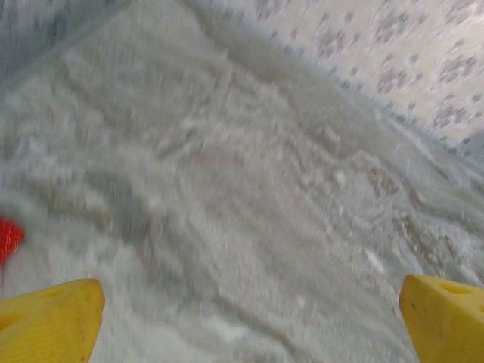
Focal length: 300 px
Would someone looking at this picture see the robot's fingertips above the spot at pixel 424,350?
yes
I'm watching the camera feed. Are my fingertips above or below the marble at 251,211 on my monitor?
below
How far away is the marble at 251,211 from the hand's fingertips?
23.4cm
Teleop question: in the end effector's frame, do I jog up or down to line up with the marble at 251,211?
down
